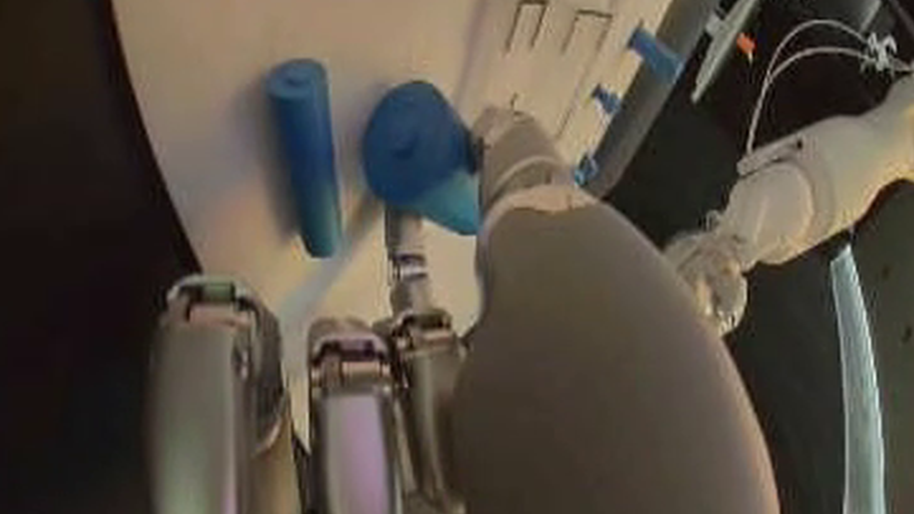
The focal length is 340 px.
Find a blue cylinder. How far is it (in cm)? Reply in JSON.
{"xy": [302, 158], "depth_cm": 7.9}
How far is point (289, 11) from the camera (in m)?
0.064
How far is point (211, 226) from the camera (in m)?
0.079
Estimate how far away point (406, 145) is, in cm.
11.1
